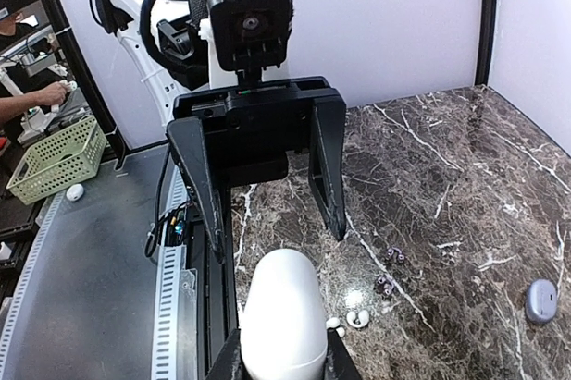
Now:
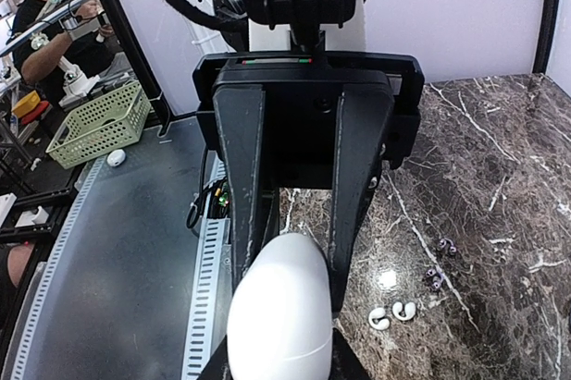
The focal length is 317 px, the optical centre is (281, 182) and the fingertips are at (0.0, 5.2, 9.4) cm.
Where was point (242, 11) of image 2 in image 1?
[185, 52]
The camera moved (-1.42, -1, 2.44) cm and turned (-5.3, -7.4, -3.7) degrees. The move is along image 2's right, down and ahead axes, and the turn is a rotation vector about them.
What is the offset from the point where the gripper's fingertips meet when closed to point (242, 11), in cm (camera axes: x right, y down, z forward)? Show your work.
Match in image 1: (185, 52)
Lens distortion: too large to triangulate
Estimated depth ≈ 21.2 cm
Right of the camera ≈ -2.9 cm
Down from the camera ≈ -12.7 cm
Offset = (right, down, depth) - fingertips = (-2.9, -12.7, 21.2) - (0.0, 5.2, 9.4) = (-2.9, -17.9, 11.8) cm
If I closed now, would that point be between the fingertips? no
